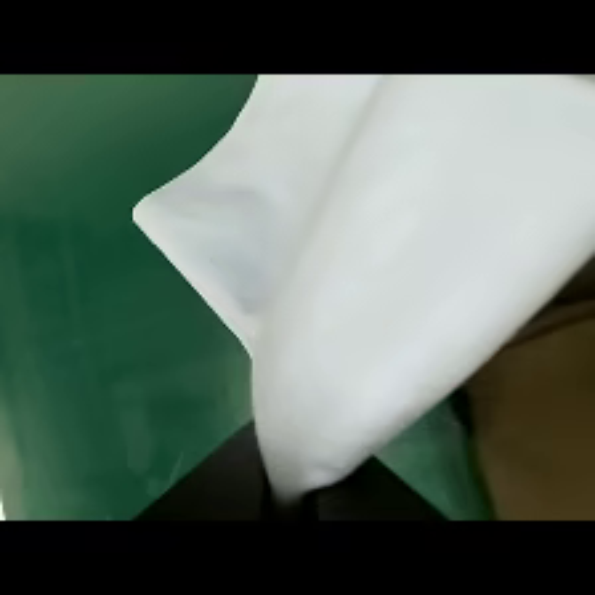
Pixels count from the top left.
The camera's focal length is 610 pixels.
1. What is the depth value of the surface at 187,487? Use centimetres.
Around 11.5 cm.
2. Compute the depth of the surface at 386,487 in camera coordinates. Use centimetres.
About 11.8 cm.
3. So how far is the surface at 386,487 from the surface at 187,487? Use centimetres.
Roughly 3.8 cm.
